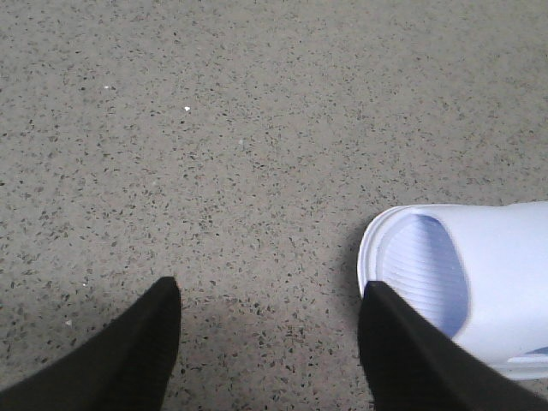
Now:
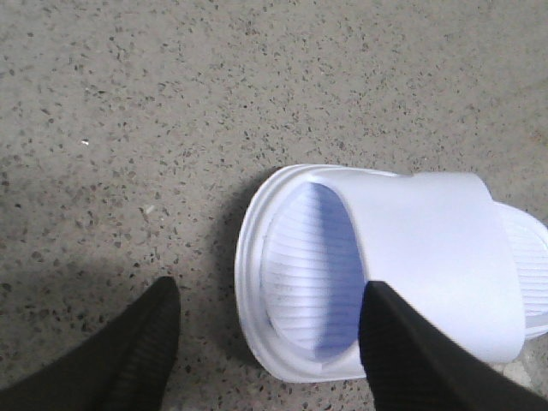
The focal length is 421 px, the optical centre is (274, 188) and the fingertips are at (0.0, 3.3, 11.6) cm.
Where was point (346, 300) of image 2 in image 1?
[457, 298]
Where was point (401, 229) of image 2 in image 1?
[497, 242]
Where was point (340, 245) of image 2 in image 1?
[446, 258]
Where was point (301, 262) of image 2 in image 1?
[413, 272]
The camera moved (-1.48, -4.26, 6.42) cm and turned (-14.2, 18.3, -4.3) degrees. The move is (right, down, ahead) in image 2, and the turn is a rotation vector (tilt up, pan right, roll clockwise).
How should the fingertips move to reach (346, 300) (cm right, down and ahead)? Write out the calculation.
Match in image 1: (457, 298)
Lens distortion: small
Without the rotation = (457, 298) rotated by (14.2, -18.3, 4.3) degrees = (305, 194)
Disparity in y = 194 - 300 = -106 px
Pixels from centre = 194 - 188 = 6 px
Depth = (focal length · move down - pixels from centre · move ahead) / disparity = (421 · (-4.26) - 6 · 6.42) / (-106) = (-1793.46 - 38.52) / (-106) = -1831.98 / (-106) = 17.3 cm
Right of the camera = (x - centre x) · depth / focal length = (346 - 274) · 17.3 / 421 = 3.0 cm
Down from the camera = (y - centre y) · depth / focal length = (300 - 188) · 17.3 / 421 = 4.6 cm
From the fingertips = (right, down, depth) - fingertips = (3.0, 4.6, 17.3) - (0.0, 3.3, 11.6) = (3.0, 1.3, 5.7) cm
Between the fingers? no
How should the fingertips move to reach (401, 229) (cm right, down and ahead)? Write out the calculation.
Match in image 1: (497, 242)
Lens distortion: small
Without the rotation = (497, 242) rotated by (14.2, -18.3, 4.3) degrees = (344, 146)
Disparity in y = 146 - 229 = -83 px
Pixels from centre = 146 - 188 = -42 px
Depth = (focal length · move down - pixels from centre · move ahead) / disparity = (421 · (-4.26) - (-42) · 6.42) / (-83) = (-1793.46 - (-269.64)) / (-83) = -1523.82 / (-83) = 18.4 cm
Right of the camera = (x - centre x) · depth / focal length = (401 - 274) · 18.4 / 421 = 5.6 cm
Down from the camera = (y - centre y) · depth / focal length = (229 - 188) · 18.4 / 421 = 1.8 cm
From the fingertips = (right, down, depth) - fingertips = (5.6, 1.8, 18.4) - (0.0, 3.3, 11.6) = (5.6, -1.5, 6.8) cm
Between the fingers? no
